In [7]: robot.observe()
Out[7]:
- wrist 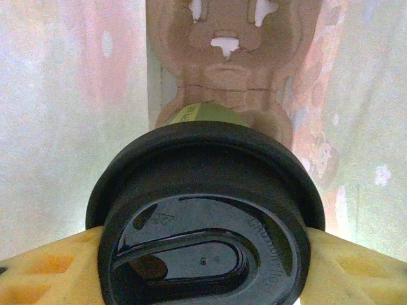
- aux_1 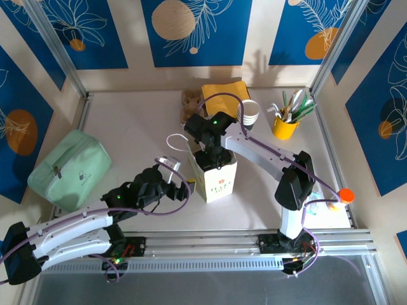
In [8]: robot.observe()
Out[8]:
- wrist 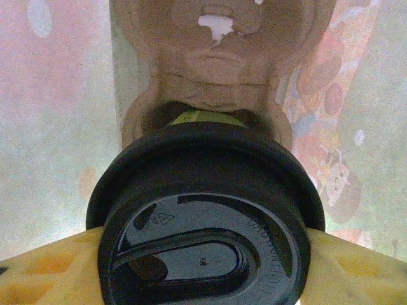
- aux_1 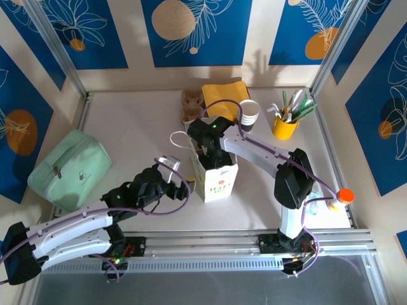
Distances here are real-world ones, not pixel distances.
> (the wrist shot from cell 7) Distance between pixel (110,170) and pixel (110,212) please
1.4 centimetres.
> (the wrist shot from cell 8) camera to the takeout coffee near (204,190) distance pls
6.8 centimetres.
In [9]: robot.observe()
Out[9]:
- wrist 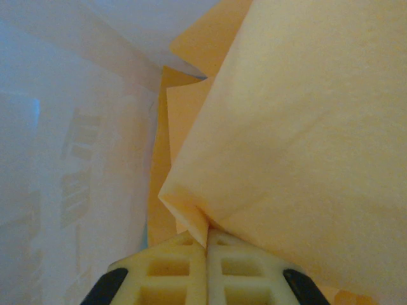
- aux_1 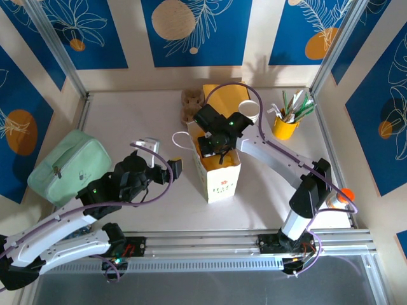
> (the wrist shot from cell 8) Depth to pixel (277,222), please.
7.3 centimetres.
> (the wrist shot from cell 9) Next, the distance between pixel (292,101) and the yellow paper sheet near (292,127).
0.8 centimetres.
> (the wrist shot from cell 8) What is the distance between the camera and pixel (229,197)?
7.5 centimetres.
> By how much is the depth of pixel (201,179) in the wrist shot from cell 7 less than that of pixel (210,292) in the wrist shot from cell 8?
2.2 centimetres.
